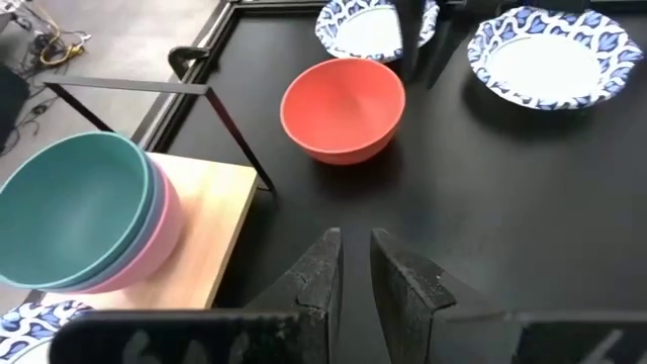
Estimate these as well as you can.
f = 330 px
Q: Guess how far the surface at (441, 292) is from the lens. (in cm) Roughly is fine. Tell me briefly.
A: The surface at (441, 292) lies at roughly 6 cm from the camera.
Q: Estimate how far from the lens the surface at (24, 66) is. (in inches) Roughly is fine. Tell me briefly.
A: From the viewpoint of this photo, the surface at (24, 66) is 90 in away.
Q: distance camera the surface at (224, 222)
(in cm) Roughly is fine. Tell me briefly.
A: The camera is separated from the surface at (224, 222) by 38 cm.
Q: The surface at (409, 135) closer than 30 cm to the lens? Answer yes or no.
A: no
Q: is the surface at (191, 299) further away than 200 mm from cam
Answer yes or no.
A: yes
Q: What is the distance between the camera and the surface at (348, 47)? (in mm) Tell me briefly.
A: From where the picture was taken, the surface at (348, 47) is about 536 mm away.
